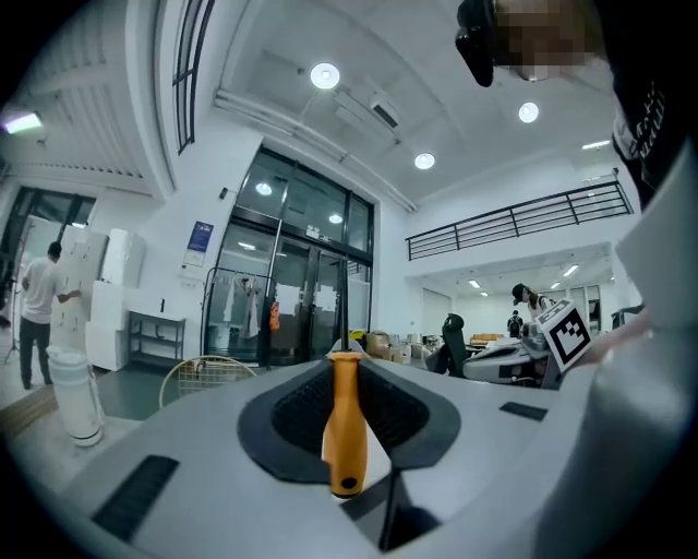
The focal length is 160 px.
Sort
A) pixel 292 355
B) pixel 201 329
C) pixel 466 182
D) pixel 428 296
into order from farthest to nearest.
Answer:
pixel 428 296 → pixel 466 182 → pixel 292 355 → pixel 201 329

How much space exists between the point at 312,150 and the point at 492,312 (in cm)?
862.0

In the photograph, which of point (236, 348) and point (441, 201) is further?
point (441, 201)

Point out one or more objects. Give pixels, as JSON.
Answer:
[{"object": "handle", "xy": [346, 420]}]

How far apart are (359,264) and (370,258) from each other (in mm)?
393

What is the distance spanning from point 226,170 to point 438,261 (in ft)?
17.327

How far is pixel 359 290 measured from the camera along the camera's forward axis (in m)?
4.214

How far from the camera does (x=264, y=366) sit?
8.314ft

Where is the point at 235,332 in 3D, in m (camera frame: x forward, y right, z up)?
(2.395, -1.864, -0.901)

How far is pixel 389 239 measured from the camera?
467.2 cm

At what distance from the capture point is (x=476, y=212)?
354.1cm

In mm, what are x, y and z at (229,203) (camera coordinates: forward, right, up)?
(2256, -1927, 1255)

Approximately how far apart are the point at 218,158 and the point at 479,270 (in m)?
6.293

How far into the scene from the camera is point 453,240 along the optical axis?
13.056ft

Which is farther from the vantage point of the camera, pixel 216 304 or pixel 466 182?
pixel 466 182

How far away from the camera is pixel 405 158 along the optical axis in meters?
4.046

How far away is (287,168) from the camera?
333.5 centimetres

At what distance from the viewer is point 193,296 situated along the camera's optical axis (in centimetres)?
183.1
